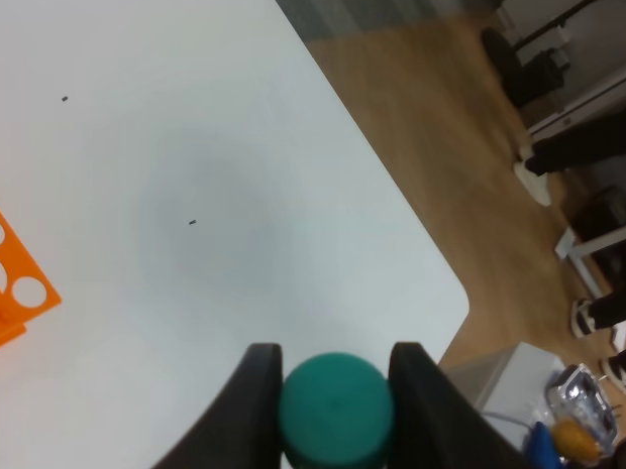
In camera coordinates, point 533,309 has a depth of 299.5 centimetres.
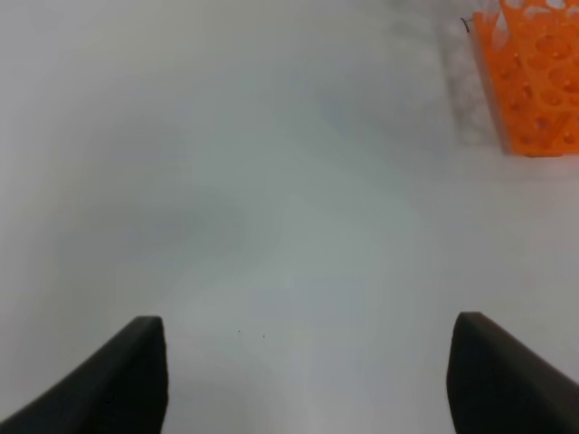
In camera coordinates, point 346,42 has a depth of 50.7 centimetres.
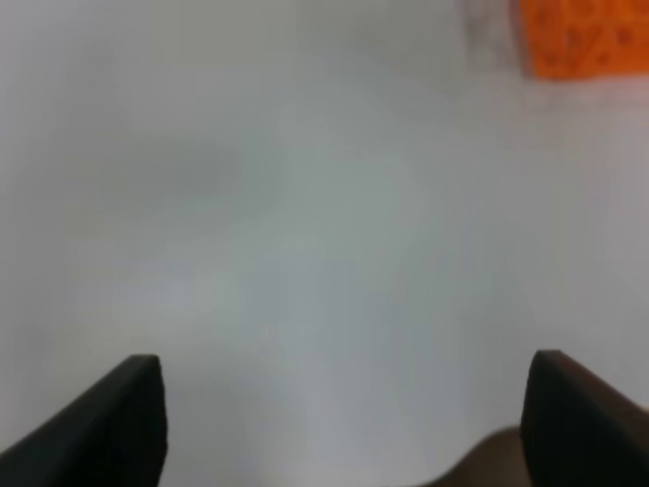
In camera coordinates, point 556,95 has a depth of 41.2 centimetres.
